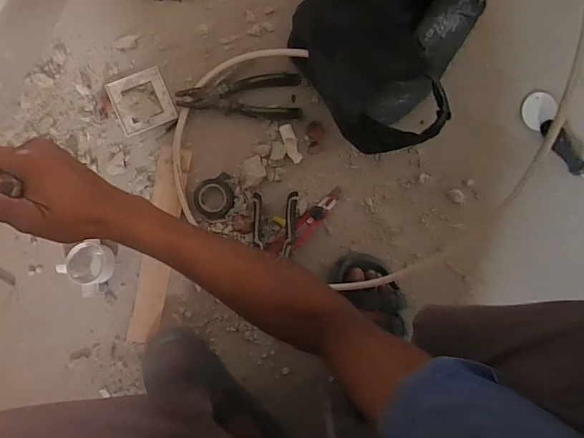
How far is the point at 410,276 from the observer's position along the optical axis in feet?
2.175

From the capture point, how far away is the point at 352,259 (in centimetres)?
64.7

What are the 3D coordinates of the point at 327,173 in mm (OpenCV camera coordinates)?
(58, -74, 657)

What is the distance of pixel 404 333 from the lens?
24.12 inches

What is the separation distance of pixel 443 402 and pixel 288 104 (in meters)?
0.493

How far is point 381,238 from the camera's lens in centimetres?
66.1

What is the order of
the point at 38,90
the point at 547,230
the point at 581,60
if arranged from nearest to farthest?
1. the point at 581,60
2. the point at 38,90
3. the point at 547,230

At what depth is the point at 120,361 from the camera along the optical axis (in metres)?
0.645

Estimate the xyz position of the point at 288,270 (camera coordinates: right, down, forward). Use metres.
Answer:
(-0.004, 0.051, 0.398)

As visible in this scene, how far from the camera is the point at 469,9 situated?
56.6 centimetres

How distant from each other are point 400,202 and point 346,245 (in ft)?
0.372

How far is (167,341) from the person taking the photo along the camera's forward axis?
0.645m

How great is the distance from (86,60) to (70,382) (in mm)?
508

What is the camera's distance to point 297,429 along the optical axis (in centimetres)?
65.0

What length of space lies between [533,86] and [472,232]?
228mm

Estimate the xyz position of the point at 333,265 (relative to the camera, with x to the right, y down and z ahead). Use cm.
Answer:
(6.7, 7.6, 65.5)

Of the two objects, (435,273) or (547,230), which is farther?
(547,230)

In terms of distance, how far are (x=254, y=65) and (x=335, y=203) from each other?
25.3 cm

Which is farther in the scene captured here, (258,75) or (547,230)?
(547,230)

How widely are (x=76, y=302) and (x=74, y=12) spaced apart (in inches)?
17.76

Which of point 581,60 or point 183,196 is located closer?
point 581,60

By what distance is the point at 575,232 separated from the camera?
27.84 inches

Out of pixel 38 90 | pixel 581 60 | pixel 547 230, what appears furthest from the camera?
pixel 547 230
